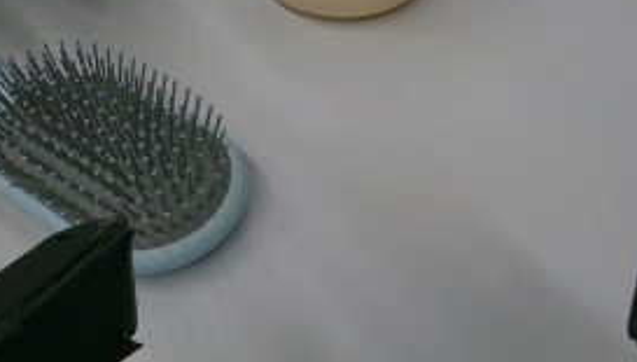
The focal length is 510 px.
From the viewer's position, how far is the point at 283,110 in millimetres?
237

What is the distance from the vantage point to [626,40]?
26.2cm

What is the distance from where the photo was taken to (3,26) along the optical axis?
28.3 centimetres

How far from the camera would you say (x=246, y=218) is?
20.1 cm

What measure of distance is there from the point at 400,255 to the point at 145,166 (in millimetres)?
102

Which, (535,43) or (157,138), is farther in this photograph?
(535,43)

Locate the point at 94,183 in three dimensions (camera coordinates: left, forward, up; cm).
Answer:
(8.3, 19.0, -0.1)

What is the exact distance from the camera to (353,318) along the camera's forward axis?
0.174 meters

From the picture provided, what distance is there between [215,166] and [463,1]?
177 millimetres

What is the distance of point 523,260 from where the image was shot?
0.186 metres

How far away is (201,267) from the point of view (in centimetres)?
18.8

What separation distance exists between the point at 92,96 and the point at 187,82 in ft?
0.166

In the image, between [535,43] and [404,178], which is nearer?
[404,178]

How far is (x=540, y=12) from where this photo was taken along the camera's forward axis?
0.913 feet

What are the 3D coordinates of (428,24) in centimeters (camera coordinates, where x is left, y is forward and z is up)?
(-5.9, 27.4, 8.4)

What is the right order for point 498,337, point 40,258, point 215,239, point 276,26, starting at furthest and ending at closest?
1. point 276,26
2. point 215,239
3. point 498,337
4. point 40,258
